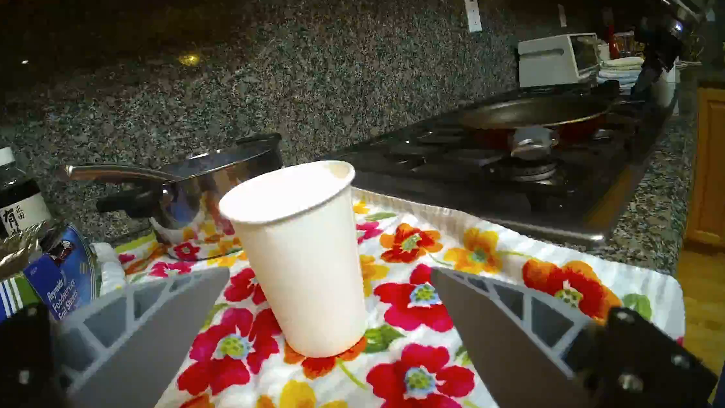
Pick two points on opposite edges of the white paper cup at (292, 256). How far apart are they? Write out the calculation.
True size ≈ 12.2 cm
Endpoints: (285, 167), (300, 353)
Size in the image = √((300 - 285)² + (353 - 167)²) = 187 px
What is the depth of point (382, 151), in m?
0.59
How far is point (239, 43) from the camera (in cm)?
59.8
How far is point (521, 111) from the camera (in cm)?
50.0
